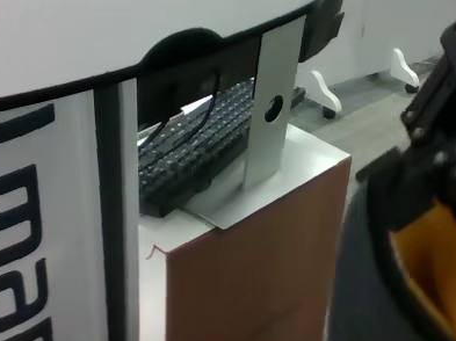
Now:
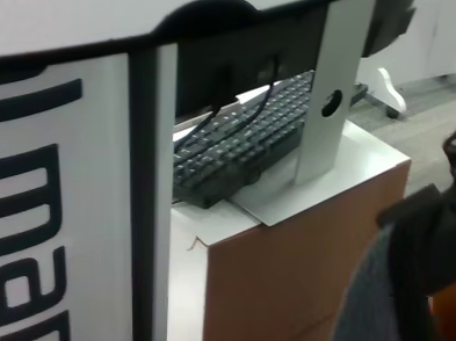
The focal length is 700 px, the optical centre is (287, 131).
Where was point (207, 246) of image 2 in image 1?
[165, 253]
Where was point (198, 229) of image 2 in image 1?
[156, 237]
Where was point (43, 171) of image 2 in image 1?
[23, 190]
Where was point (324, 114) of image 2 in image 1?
[267, 119]
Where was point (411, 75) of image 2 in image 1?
[343, 76]
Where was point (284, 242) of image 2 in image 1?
[238, 244]
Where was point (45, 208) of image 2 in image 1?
[27, 224]
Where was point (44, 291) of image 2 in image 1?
[28, 301]
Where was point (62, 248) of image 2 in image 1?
[43, 260]
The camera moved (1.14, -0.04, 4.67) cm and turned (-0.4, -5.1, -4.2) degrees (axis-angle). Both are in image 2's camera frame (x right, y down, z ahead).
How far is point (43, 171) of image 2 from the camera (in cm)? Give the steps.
Match in image 1: (23, 190)
Lens distortion: small
Corrected for the turn = (23, 190) rotated by (0.4, 5.1, 4.2) degrees = (89, 167)
Shift in x = 89 - 43 = 46 px
Pixels from centre = 89 - 287 = -198 px
Depth = (focal length * move right - pixels from centre * move ahead) / shift = (700 * 1.14 - (-198) * 4.67) / 46 = (798 - (-924.66)) / 46 = 1722.66 / 46 = 37.4 cm
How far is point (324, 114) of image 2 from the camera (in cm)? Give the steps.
Match in image 1: (267, 119)
Lens distortion: small
Corrected for the turn = (267, 119) rotated by (0.4, 5.1, 4.2) degrees = (330, 115)
Shift in x = 330 - 324 = 6 px, too small to triangulate
Estimated depth ~ 87.1 cm
